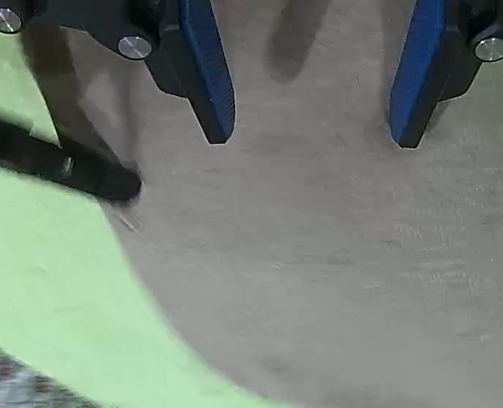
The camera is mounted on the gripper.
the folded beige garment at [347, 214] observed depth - 18.0 cm.
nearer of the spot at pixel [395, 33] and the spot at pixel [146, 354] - The spot at pixel [395, 33].
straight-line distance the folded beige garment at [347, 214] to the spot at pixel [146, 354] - 31.4 cm.
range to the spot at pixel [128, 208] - 24.1 cm.
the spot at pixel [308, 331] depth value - 22.8 cm.
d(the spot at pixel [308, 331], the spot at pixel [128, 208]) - 11.7 cm.
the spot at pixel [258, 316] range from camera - 24.0 cm.
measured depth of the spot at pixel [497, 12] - 6.5 cm.
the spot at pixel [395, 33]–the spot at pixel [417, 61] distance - 5.1 cm.
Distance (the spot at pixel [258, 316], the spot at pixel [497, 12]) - 20.3 cm.
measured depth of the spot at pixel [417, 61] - 9.7 cm.
